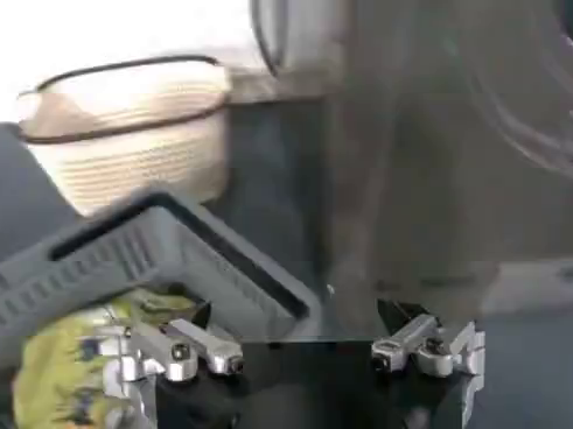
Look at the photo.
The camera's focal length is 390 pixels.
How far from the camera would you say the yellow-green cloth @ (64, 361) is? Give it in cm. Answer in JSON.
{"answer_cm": 44.0}
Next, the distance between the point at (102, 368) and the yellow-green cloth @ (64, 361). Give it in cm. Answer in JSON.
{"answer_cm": 4.9}
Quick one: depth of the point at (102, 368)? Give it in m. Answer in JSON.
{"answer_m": 0.433}
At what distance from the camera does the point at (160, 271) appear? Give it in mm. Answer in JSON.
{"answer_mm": 586}
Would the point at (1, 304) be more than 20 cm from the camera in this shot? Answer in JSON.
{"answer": true}
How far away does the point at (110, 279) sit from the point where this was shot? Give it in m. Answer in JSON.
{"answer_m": 0.540}
